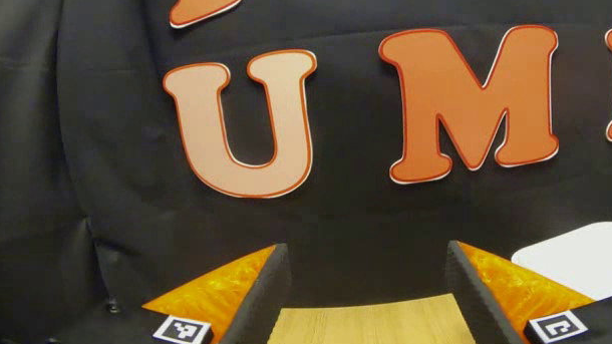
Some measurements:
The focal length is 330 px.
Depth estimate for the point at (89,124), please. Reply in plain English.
Somewhere near 0.570 m.

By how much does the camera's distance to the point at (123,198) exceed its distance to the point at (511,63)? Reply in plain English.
Around 0.179 m, I think.

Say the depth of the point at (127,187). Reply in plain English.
Maybe 0.610 m.

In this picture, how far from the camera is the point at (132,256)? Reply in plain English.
I'd estimate 0.630 m.

